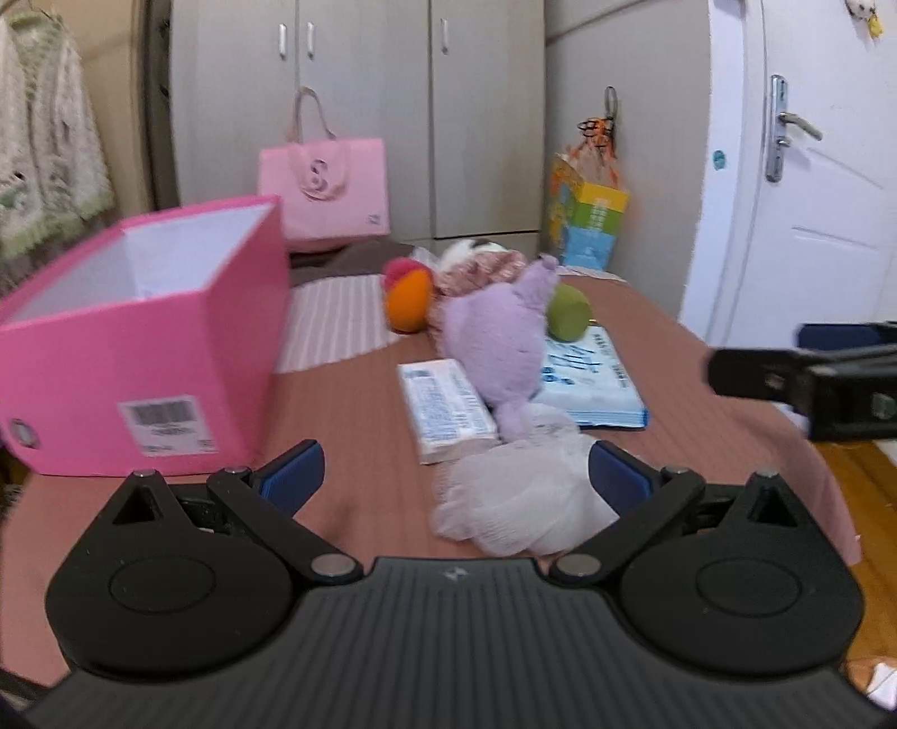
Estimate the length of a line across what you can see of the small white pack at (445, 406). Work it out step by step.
Actual size ≈ 4.1 cm
Edges: (409, 416), (480, 398)
Size in the image = √((480 − 409)² + (416 − 398)²) = 73 px
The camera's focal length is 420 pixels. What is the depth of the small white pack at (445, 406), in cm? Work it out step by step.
Distance = focal length × actual size / size in the image = 420 × 4.1 / 73 = 23.6 cm
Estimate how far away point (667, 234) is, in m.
0.705
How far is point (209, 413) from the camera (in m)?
0.182
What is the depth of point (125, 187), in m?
0.874
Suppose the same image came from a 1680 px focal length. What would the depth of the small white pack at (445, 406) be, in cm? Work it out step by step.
Distance = focal length × actual size / size in the image = 1680 × 4.1 / 73 = 94.4 cm
